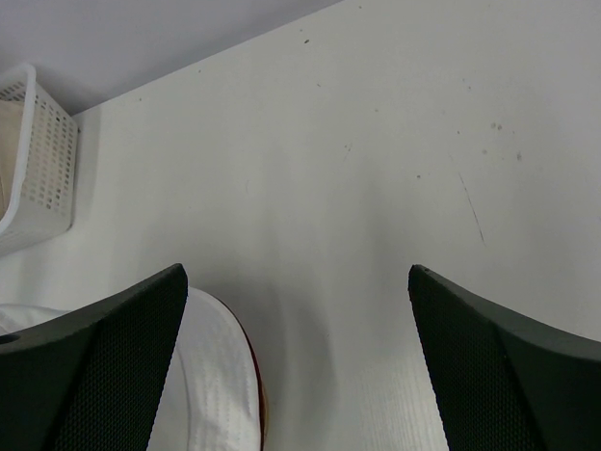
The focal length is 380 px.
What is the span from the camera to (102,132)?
0.589 metres

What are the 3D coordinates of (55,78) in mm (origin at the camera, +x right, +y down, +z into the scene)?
(-368, -221, 561)

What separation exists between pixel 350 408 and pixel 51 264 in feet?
1.555

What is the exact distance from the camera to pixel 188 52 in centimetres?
53.8

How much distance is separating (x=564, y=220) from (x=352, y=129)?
0.711 ft

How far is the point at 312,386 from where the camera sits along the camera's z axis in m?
0.350

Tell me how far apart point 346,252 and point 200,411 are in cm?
20.0

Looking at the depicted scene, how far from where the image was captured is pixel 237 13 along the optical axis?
1.588ft

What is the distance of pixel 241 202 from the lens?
443 millimetres

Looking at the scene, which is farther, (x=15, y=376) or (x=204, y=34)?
(x=204, y=34)

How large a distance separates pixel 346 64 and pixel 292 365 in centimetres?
33.9

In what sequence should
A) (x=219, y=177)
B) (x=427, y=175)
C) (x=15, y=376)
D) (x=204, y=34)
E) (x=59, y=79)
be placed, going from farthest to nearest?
(x=59, y=79)
(x=204, y=34)
(x=219, y=177)
(x=427, y=175)
(x=15, y=376)

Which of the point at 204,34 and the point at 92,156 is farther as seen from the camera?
the point at 92,156

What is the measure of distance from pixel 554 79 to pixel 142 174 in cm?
49.4

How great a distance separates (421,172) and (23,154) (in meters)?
0.480

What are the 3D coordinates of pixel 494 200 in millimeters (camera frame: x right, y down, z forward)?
(173, -22, 333)

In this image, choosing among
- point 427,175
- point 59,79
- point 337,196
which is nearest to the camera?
point 427,175

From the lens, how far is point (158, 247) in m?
0.474

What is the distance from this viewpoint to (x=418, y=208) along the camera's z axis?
1.176 feet

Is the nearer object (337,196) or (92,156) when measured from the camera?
(337,196)

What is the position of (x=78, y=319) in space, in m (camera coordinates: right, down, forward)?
(-0.054, 0.023, 0.090)

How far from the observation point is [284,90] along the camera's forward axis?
466 mm

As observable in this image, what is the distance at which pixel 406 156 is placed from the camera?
1.240 ft
